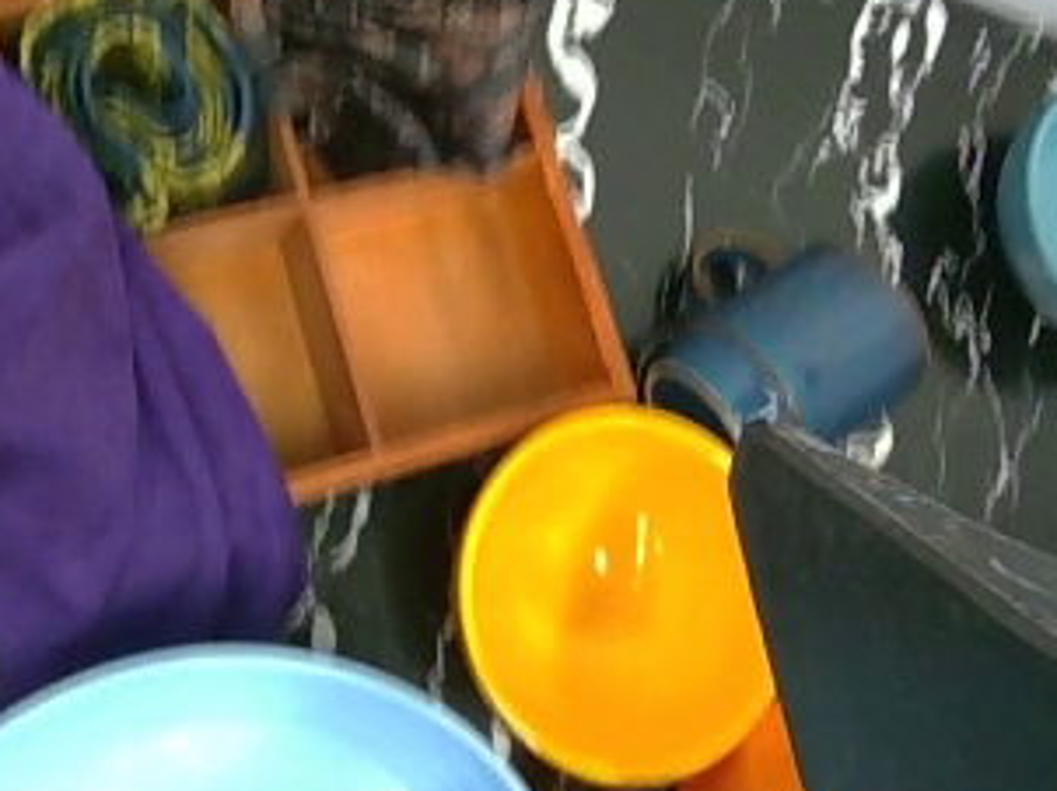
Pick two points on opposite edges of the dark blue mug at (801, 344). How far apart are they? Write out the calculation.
Real size ≈ 9.2 cm
Endpoints: (652, 344), (925, 344)
Apparent size = 925 - 652 = 273 px
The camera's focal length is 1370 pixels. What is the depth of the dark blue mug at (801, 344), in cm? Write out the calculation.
Distance = focal length × real size / apparent size = 1370 × 9.2 / 273 = 46.2 cm
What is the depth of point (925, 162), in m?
0.558
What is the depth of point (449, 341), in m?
0.483
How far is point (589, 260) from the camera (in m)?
0.456
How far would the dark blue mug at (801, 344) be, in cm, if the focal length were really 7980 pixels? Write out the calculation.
Distance = focal length × real size / apparent size = 7980 × 9.2 / 273 = 268.9 cm
